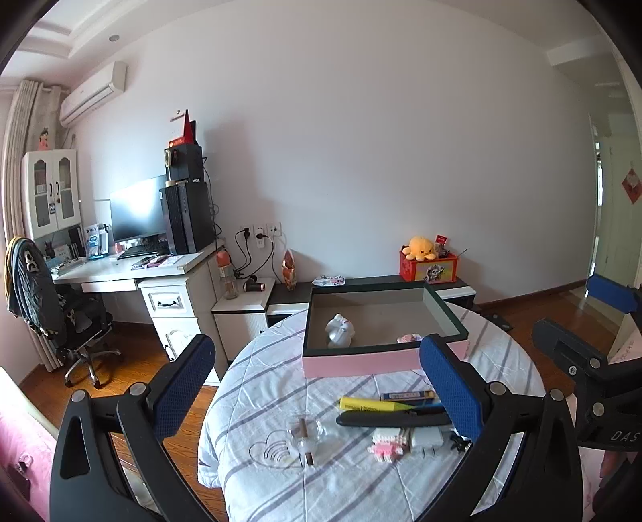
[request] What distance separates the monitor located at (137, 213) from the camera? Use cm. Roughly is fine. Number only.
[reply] 127
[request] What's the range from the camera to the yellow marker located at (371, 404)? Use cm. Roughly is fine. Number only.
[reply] 29
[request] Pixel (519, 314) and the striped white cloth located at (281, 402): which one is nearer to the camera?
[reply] striped white cloth located at (281, 402)
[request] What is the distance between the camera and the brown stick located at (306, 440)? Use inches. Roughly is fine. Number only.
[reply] 10
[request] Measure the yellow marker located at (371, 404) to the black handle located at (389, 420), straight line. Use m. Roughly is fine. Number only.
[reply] 0.05
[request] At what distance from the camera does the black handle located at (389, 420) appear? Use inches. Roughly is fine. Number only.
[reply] 10
